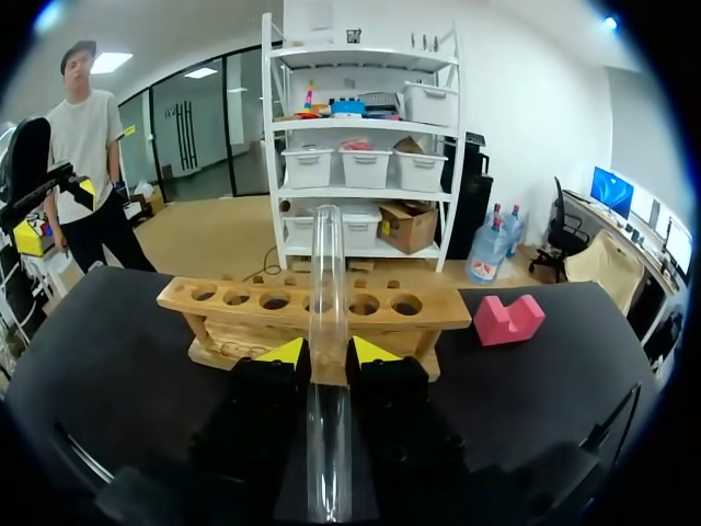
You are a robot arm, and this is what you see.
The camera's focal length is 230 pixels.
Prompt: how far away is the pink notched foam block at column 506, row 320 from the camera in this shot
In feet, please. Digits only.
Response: 0.6

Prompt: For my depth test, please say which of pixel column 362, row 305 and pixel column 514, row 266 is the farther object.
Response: pixel column 514, row 266

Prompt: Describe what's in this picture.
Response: A gripper with yellow-marked fingers holds a clear tube over a black table in an office-like room, with a holed rack, a pink block, shelving and a person standing at the left.

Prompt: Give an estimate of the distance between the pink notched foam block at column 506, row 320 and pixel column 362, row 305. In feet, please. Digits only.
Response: 0.5

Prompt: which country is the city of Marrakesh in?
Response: Morocco

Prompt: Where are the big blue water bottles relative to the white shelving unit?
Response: They're on the floor to the right of the shelving unit.

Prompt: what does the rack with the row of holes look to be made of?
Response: It looks like it's made of wood.

